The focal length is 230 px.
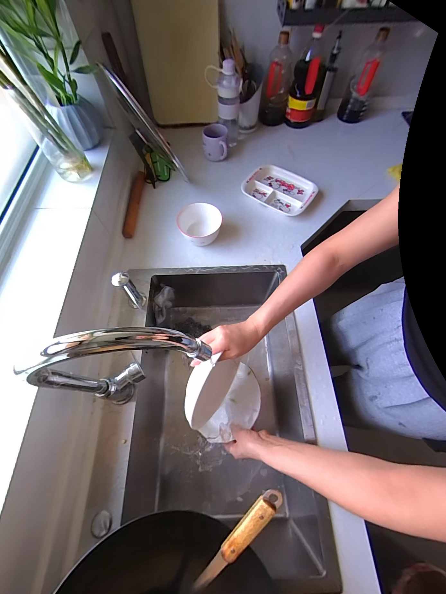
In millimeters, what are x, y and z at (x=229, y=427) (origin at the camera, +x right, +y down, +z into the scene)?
(16, 308, 551)

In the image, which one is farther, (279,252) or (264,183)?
(264,183)

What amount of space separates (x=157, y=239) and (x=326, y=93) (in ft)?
2.75

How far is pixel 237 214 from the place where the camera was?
2.488 ft

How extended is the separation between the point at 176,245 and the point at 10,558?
28.38 inches

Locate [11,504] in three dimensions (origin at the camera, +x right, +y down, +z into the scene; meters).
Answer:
(-0.405, 0.398, 0.447)

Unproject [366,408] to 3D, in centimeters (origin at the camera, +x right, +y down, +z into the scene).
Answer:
(34.1, 26.5, 55.5)

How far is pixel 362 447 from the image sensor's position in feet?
2.17

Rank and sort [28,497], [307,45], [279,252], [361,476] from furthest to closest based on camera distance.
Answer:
[307,45] > [279,252] > [28,497] > [361,476]

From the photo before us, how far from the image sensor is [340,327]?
2.063 ft

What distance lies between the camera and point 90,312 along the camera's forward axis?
2.059 feet

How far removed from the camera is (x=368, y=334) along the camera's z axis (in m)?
0.53

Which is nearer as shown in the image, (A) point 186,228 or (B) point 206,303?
(A) point 186,228

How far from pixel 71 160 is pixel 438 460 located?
3.828 ft

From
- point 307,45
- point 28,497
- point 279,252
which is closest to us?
point 28,497

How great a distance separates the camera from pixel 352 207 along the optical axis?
0.79m

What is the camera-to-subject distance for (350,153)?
3.061ft

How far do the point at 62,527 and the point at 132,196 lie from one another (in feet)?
2.61

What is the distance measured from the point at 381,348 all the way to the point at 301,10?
3.043 feet

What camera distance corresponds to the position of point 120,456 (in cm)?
46.8

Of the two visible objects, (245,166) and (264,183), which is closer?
(264,183)

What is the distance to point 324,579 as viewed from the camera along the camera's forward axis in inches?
15.14

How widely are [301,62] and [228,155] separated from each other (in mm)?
372
